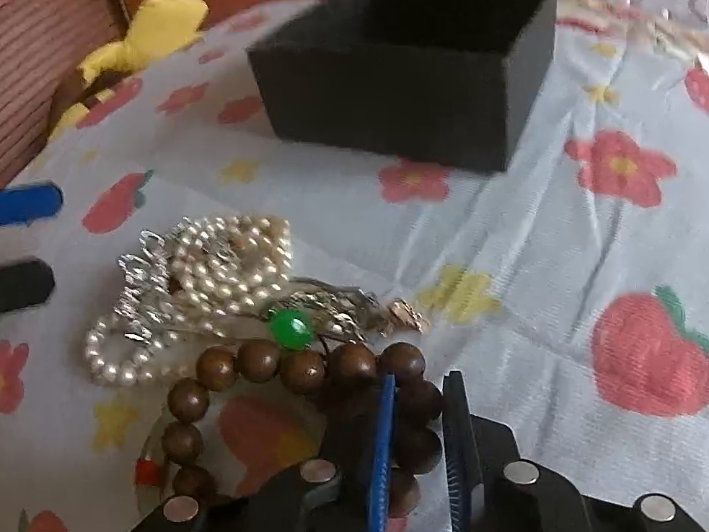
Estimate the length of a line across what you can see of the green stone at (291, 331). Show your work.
True size ≈ 1.4 cm
Edges: (279, 309), (301, 348)
Size in the image = √((301 − 279)² + (348 − 309)²) = 45 px
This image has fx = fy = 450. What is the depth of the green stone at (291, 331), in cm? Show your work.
Depth = focal length × true size / size in the image = 450 × 1.4 / 45 = 14.0 cm
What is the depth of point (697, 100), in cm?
22.5
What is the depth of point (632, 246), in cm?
16.1
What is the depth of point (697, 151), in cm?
19.5
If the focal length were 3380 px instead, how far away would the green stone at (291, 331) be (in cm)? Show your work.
Depth = focal length × true size / size in the image = 3380 × 1.4 / 45 = 105.2 cm
